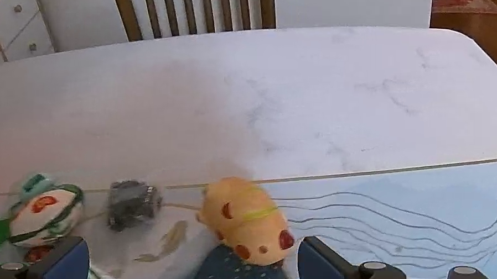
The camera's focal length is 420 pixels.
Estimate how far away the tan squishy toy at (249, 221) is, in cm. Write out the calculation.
Real size ≈ 7.7 cm
Edges: (208, 185), (287, 255)
Apparent size = √((287 − 208)² + (255 − 185)²) = 106 px
Distance from the camera = focal length × real size ÷ apparent size = 420 × 7.7 ÷ 106 = 30.5 cm
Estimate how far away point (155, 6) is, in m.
1.137
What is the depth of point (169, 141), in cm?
42.8
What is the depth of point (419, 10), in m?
1.156
